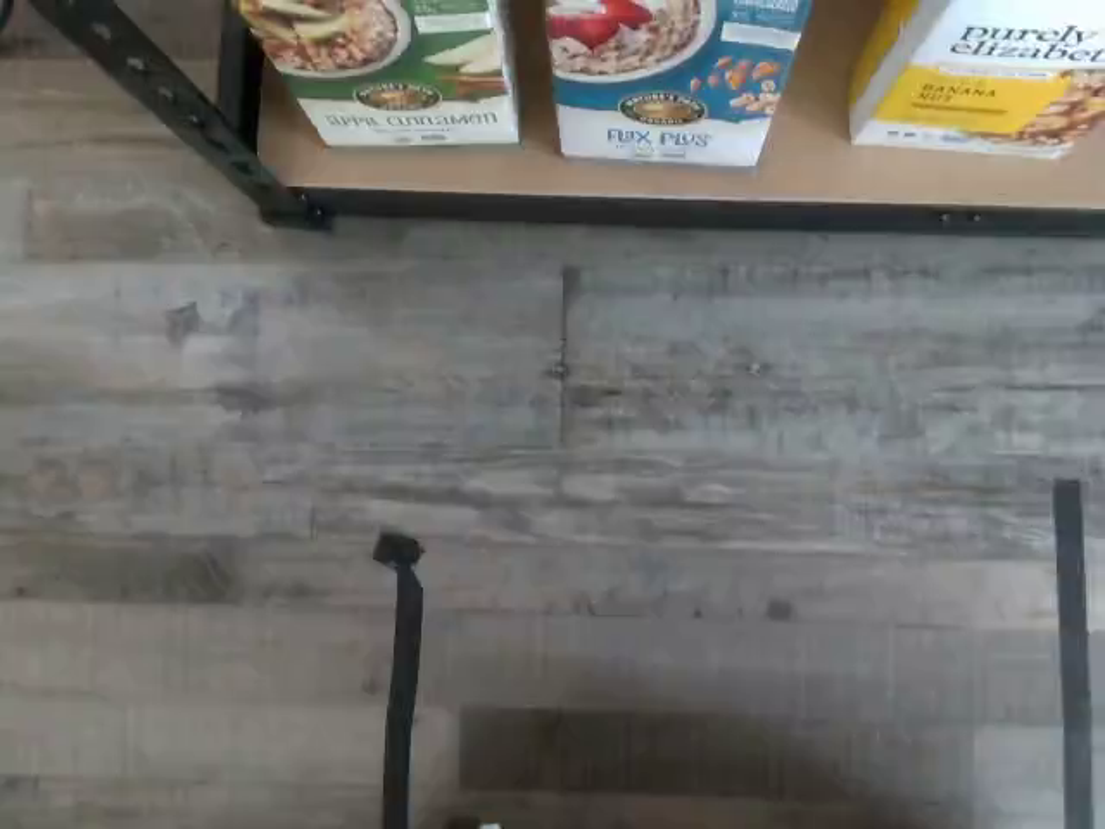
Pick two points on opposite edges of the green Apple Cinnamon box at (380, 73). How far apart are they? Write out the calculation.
True size: about 12.5 cm
Opposite edges: (282, 73), (511, 73)
Size in the image = 511 - 282 = 229 px
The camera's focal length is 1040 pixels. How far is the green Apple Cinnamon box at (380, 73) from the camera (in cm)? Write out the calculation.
Distance = focal length * true size / size in the image = 1040 * 12.5 / 229 = 56.8 cm
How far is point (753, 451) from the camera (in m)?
0.733
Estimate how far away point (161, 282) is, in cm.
76.8
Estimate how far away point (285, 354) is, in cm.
75.9
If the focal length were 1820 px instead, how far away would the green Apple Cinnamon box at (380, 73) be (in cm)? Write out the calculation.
Distance = focal length * true size / size in the image = 1820 * 12.5 / 229 = 99.3 cm
